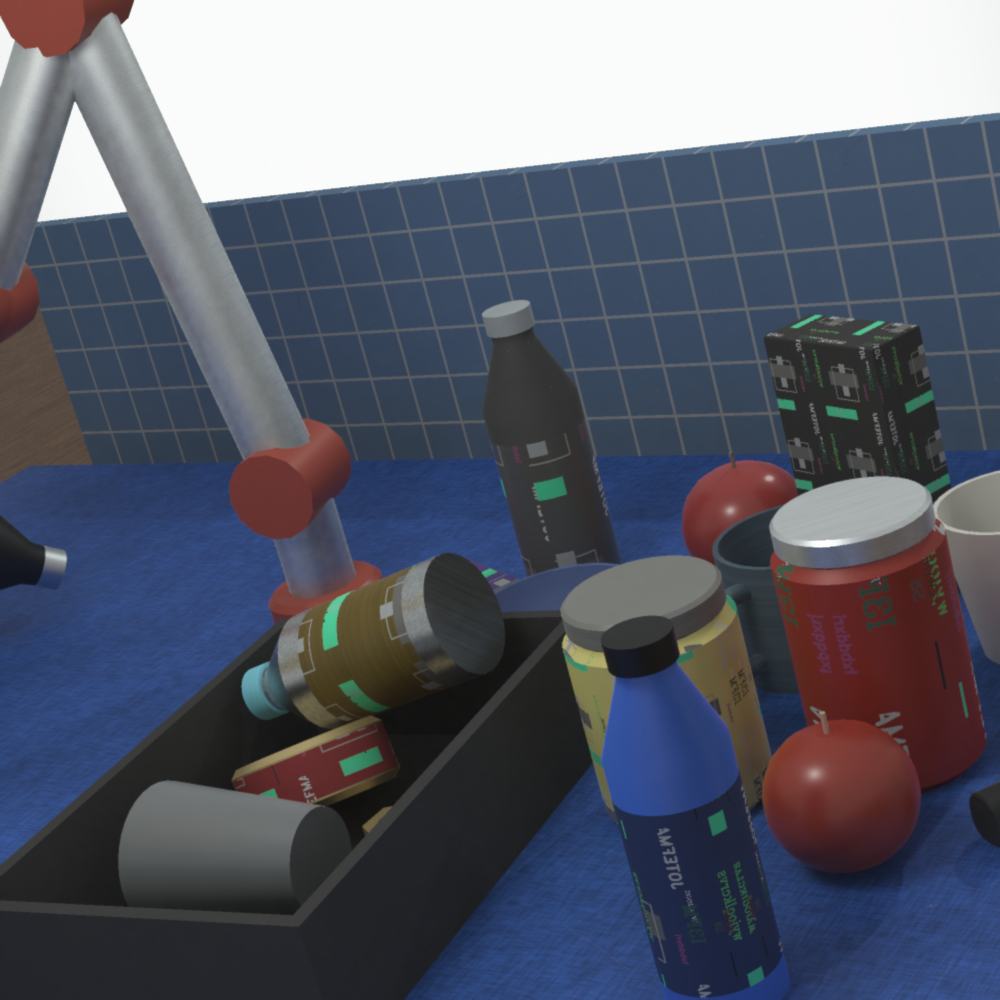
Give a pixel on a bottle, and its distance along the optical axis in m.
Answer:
(686, 825), 0.886 m

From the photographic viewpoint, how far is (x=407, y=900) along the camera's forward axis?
1008 mm

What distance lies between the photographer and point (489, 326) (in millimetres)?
1322

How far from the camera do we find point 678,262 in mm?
1614

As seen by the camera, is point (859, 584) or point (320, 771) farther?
point (320, 771)

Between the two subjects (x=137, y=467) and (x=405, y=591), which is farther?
(x=137, y=467)

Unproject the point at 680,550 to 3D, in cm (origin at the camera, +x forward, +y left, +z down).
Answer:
(141.8, -11.7, 3.3)

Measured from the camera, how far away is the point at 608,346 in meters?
1.682

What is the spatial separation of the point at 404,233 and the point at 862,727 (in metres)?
0.849

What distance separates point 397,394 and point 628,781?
969 mm

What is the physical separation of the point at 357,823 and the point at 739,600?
0.774ft

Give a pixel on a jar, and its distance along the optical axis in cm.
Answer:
(879,619), 101.7 cm

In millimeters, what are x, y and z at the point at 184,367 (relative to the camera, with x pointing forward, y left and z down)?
(1952, 281, -118)

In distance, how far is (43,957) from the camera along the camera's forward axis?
1018 mm

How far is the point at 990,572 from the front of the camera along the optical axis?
1.123 meters

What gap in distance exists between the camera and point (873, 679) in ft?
3.375

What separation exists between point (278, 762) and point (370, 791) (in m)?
0.092

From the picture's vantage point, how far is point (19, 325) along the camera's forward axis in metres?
1.362

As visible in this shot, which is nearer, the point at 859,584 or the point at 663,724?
the point at 663,724
